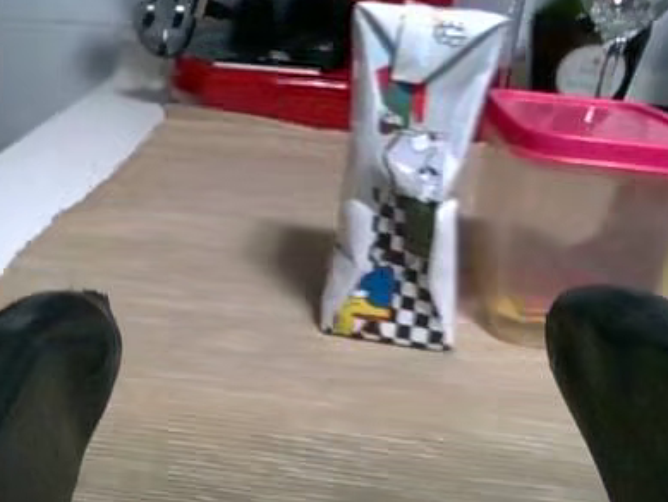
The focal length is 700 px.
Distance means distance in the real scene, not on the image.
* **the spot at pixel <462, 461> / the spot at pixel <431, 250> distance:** 5.7 cm.
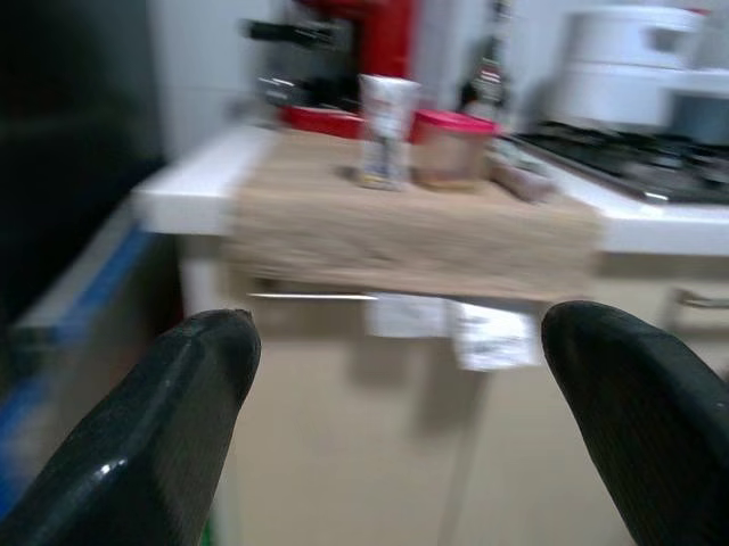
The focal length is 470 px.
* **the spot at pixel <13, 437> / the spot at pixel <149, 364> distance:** 34.7 cm.
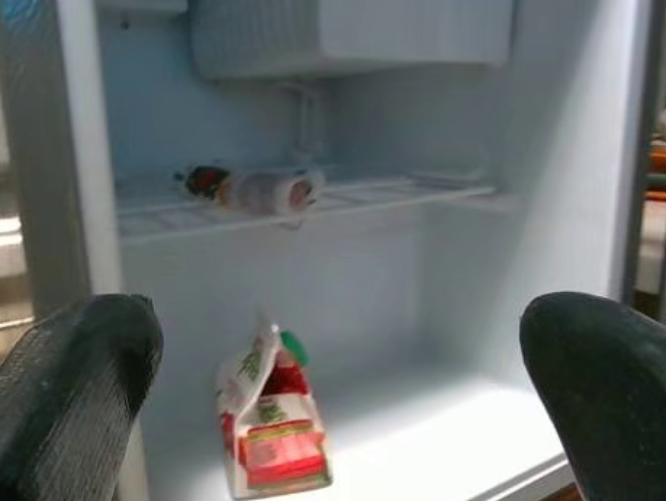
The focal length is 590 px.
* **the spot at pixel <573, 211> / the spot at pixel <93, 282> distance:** 35.5 cm.
